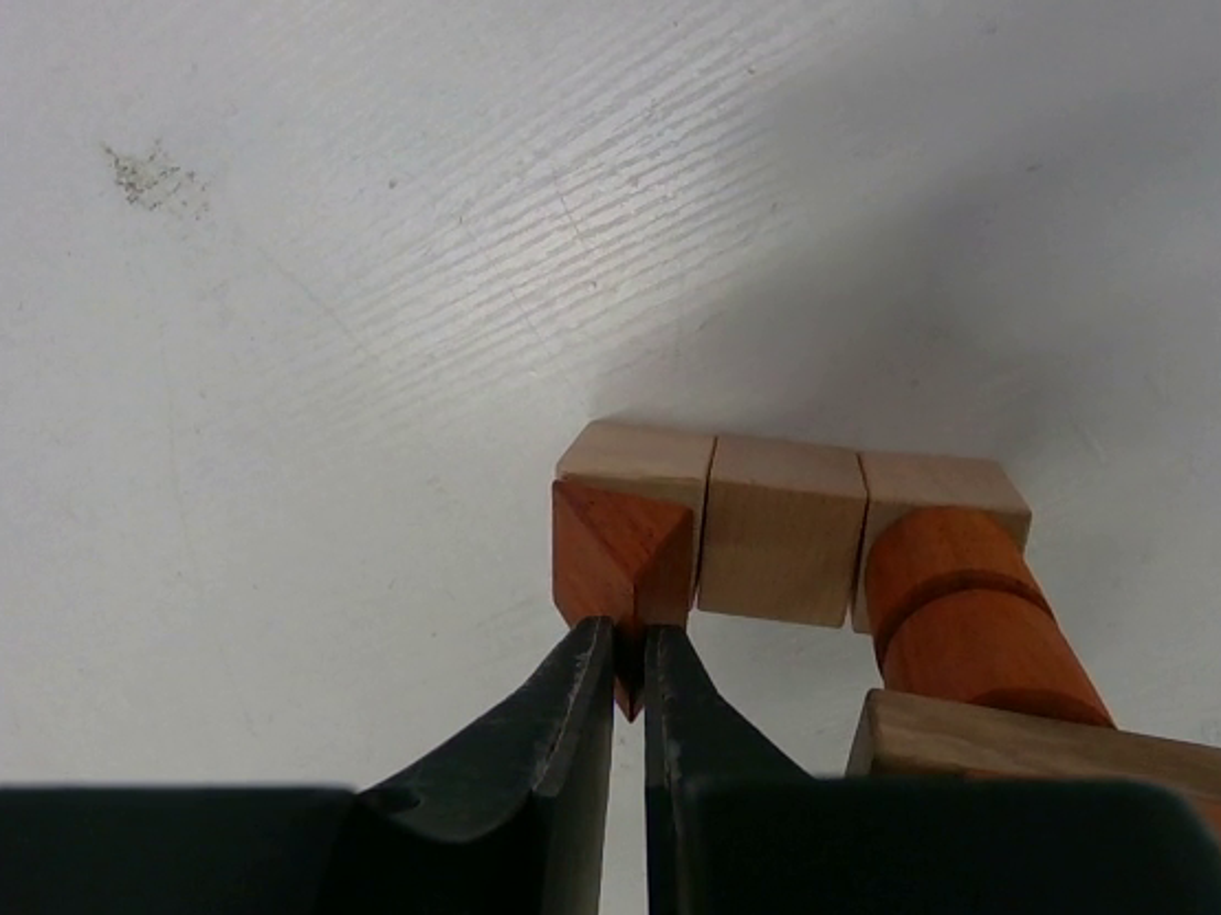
Ignore everything else; how wide is the small reddish-brown block at (x=784, y=526)? Measure in centimetres. -> 2.9
How far does the camera sit from the reddish-brown triangular block at (x=621, y=548)? Measure in centimetres. -> 14.8
Let me check the distance from the round reddish-brown block at (x=929, y=555) to the small reddish-brown block at (x=784, y=526). Measure in centimetres. -> 3.2
what is distance of the round reddish-brown block at (x=929, y=555) to the camera
Measure in centimetres. -> 14.3
